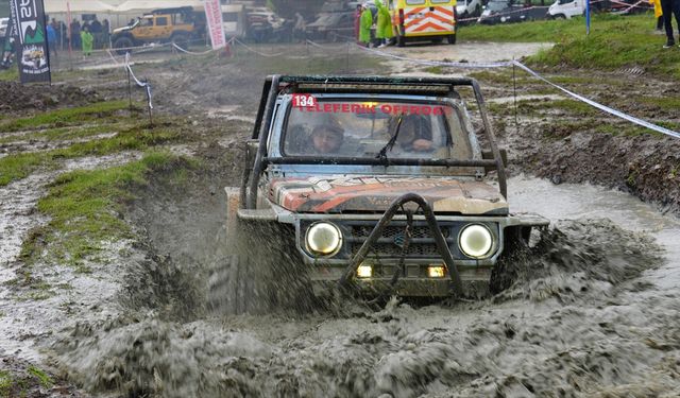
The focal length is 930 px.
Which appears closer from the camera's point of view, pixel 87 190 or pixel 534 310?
pixel 534 310

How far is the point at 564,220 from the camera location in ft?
27.9

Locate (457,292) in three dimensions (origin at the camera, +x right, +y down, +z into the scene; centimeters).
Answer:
(69, 55, 550)

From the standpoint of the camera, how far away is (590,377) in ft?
13.7

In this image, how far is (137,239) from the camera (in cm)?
821

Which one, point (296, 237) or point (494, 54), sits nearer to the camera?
point (296, 237)

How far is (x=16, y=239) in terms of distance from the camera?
8312 millimetres

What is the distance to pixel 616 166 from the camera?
1073 centimetres

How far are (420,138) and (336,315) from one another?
5.61 ft

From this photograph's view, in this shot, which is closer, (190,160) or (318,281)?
(318,281)

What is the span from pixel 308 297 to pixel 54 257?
2782 mm

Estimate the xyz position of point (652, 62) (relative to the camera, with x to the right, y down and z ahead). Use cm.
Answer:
(602, -264, 1797)

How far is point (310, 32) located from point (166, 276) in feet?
113

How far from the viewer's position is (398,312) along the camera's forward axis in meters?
5.42

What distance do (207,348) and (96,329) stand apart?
83cm

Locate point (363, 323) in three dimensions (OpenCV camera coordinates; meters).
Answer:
(0.14, 0.71, 5.37)

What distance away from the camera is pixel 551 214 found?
10.2 meters

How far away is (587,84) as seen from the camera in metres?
16.9

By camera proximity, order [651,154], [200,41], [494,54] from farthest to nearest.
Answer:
1. [200,41]
2. [494,54]
3. [651,154]

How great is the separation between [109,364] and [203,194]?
682 cm

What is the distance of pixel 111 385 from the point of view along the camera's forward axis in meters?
4.60

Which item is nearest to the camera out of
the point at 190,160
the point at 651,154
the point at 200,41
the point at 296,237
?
the point at 296,237

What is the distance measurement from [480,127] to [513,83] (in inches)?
140
